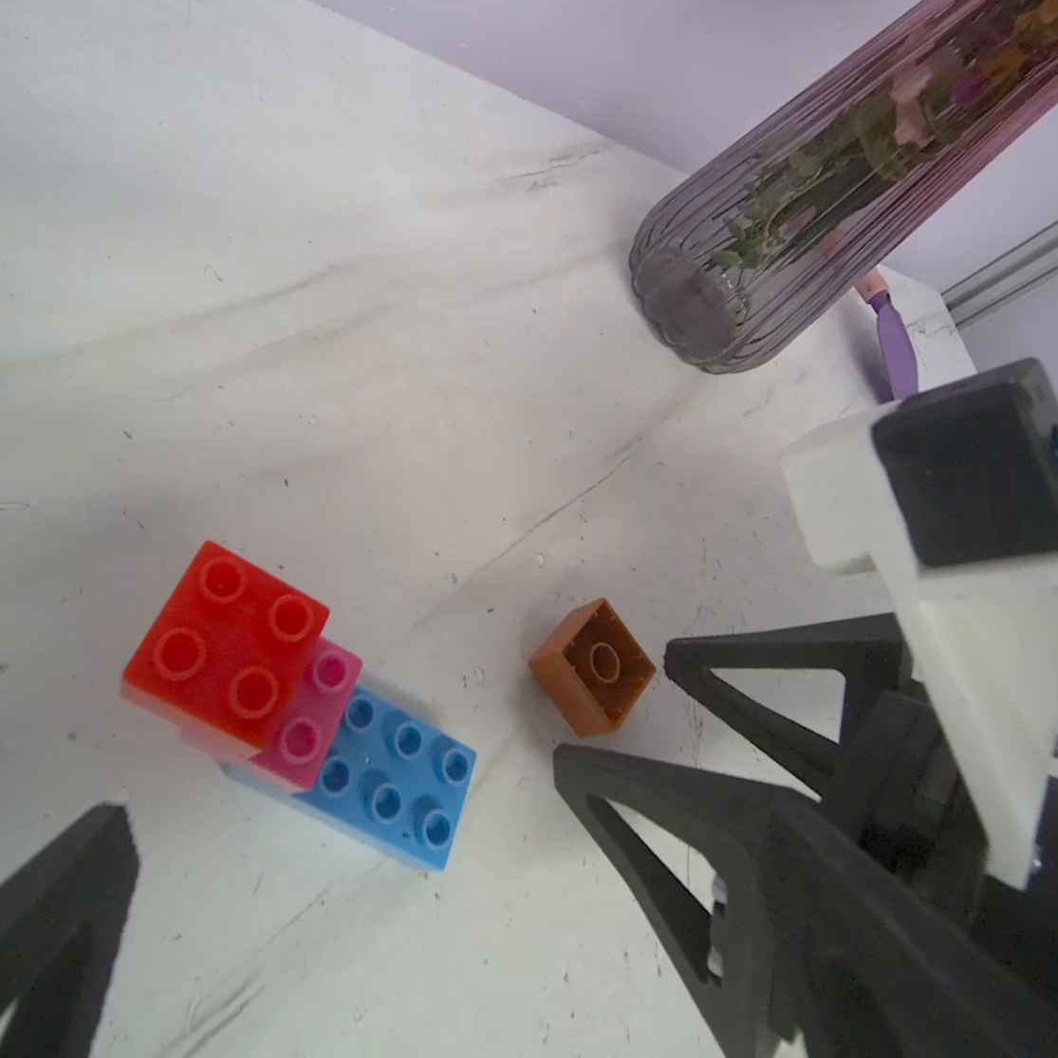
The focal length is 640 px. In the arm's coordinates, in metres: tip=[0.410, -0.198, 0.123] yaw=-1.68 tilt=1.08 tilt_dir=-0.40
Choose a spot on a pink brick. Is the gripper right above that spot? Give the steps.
Pink brick: pixel (317, 719)
Spot straight below the gripper: (277, 861)
Offset right in the picture ≈ -0.005 m (measured parallel to the ground, though from here the point appears right of the landing spot)
Offset up in the picture ≈ 0.027 m
Picture right, in the arm's axes = (cos(yaw), sin(yaw)) = (cos(-1.68), sin(-1.68)) = (-0.109, -0.994)
Picture up, in the arm's axes = (-sin(yaw), cos(yaw)) = (0.994, -0.109)
Move = offset right * picture right + offset up * picture up = -0.005 * (-0.109, -0.994) + 0.027 * (0.994, -0.109) = (0.027, 0.002) m
Goal = tip + move = (0.410, -0.198) + (0.027, 0.002) = (0.437, -0.196) m
Length of the move = sqrt(0.027^2 + 0.002^2) = 0.027 m
Lined up (within 0.02 m)? 0.027 >= 0.02, so no
